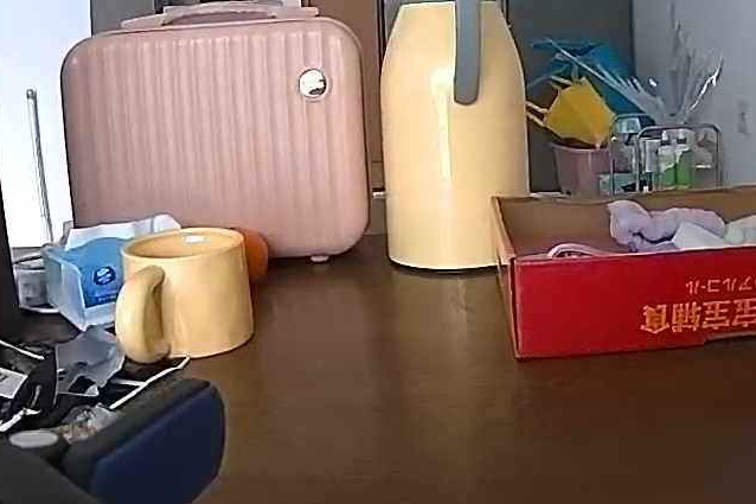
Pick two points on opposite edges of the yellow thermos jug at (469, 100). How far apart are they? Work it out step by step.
True size ≈ 13.3 cm
Opposite edges: (380, 105), (524, 98)
Apparent size = sqrt((524 - 380)^2 + (105 - 98)^2) = 144 px
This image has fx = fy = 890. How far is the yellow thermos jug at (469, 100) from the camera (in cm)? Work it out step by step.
Depth = focal length * true size / apparent size = 890 * 13.3 / 144 = 82.2 cm
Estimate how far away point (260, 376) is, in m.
0.570
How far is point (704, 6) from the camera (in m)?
2.570
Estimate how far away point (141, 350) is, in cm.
54.7
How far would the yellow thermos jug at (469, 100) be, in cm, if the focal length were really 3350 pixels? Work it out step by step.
Depth = focal length * true size / apparent size = 3350 * 13.3 / 144 = 309.4 cm
